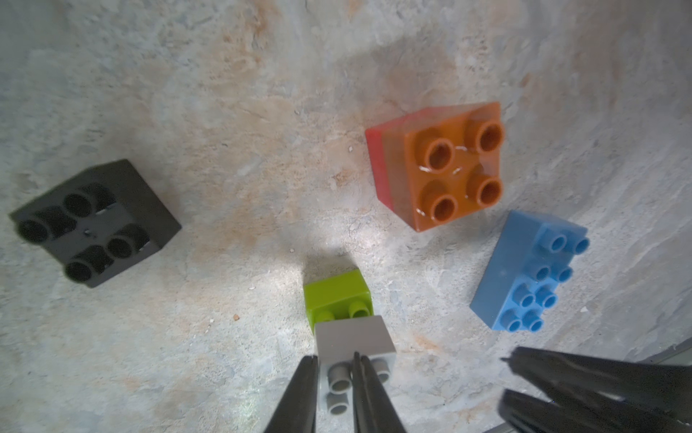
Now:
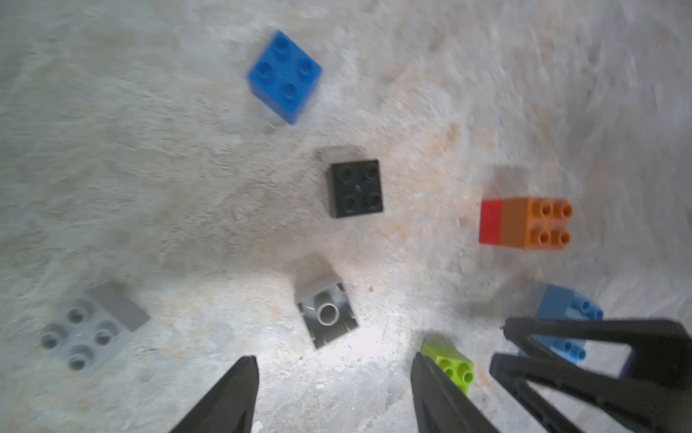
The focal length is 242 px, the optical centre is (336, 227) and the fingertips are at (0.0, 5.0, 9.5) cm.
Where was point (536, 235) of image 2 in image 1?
[428, 207]
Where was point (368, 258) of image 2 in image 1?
[212, 287]
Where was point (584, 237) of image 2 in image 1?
[575, 114]
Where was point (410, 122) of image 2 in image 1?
[157, 32]
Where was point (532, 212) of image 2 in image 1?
[417, 164]
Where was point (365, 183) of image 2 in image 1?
[98, 222]
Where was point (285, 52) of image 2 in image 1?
out of view
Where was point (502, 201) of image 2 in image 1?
[382, 134]
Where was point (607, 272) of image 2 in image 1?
[616, 155]
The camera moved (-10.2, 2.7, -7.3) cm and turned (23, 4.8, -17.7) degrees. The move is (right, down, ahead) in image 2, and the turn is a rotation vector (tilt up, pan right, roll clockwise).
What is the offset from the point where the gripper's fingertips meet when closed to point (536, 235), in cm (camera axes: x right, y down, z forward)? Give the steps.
In image 1: (428, 207)
Lens distortion: small
With the camera's turn undone = (428, 207) rotated by (-23, -4.8, 17.7) degrees = (397, 333)
Parallax in x = 397 - 536 = -139 px
Pixels from centre = 397 - 336 = 61 px
Depth = (focal length · move right - pixels from centre · move ahead) / parallax = (242 · (-10.2) - 61 · (-7.3)) / (-139) = (-2468.4 - (-445.3)) / (-139) = -2023.1 / (-139) = 14.6 cm
Right of the camera = (x - centre x) · depth / focal length = (536 - 336) · 14.6 / 242 = 12.1 cm
Down from the camera = (y - centre y) · depth / focal length = (235 - 227) · 14.6 / 242 = 0.5 cm
From the fingertips = (right, down, depth) - fingertips = (12.1, 0.5, 14.6) - (0.0, 5.0, 9.5) = (12.1, -4.5, 5.1) cm
Between the fingers? no
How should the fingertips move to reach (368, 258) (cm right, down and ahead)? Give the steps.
In image 1: (212, 287)
Lens distortion: small
With the camera's turn undone = (212, 287) rotated by (-23, -4.8, 17.7) degrees = (128, 355)
Parallax in x = 128 - 368 = -240 px
Pixels from centre = 128 - 336 = -208 px
Depth = (focal length · move right - pixels from centre · move ahead) / parallax = (242 · (-10.2) - (-208) · (-7.3)) / (-240) = (-2468.4 - 1518.4) / (-240) = -3986.8 / (-240) = 16.6 cm
Right of the camera = (x - centre x) · depth / focal length = (368 - 336) · 16.6 / 242 = 2.2 cm
Down from the camera = (y - centre y) · depth / focal length = (258 - 227) · 16.6 / 242 = 2.1 cm
From the fingertips = (right, down, depth) - fingertips = (2.2, 2.1, 16.6) - (0.0, 5.0, 9.5) = (2.2, -2.9, 7.1) cm
Between the fingers? no
